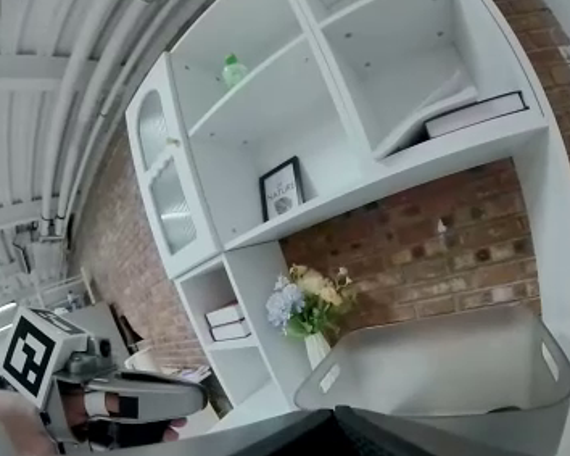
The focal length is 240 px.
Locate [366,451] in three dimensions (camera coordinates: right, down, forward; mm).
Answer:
(26, 77, 59)

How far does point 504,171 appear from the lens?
0.475m

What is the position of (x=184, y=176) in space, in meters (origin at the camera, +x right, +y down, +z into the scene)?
(-0.264, -0.140, 0.656)

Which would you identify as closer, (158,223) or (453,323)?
(453,323)

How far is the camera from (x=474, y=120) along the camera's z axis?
0.969 feet

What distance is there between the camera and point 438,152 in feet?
1.075

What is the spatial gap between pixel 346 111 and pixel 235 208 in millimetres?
412

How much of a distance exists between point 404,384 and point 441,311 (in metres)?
0.285

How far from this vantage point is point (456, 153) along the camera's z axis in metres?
0.323

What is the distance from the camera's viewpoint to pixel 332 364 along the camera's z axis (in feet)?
1.308

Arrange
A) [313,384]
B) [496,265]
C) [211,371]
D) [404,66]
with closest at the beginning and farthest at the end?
[313,384]
[496,265]
[404,66]
[211,371]

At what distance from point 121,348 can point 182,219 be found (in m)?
2.278

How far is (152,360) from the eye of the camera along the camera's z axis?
1.300 m

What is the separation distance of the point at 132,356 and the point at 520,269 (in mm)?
1877

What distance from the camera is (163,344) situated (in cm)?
168.6

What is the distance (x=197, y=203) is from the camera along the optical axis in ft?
2.080

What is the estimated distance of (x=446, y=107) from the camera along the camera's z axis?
0.306m

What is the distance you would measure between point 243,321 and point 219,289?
0.713ft

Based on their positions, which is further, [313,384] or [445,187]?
[445,187]

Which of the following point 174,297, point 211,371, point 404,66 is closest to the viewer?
point 404,66

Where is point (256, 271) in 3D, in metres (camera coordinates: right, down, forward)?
(-0.081, 0.119, 0.686)

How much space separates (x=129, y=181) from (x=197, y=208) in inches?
51.88

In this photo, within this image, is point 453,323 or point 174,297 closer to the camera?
point 453,323
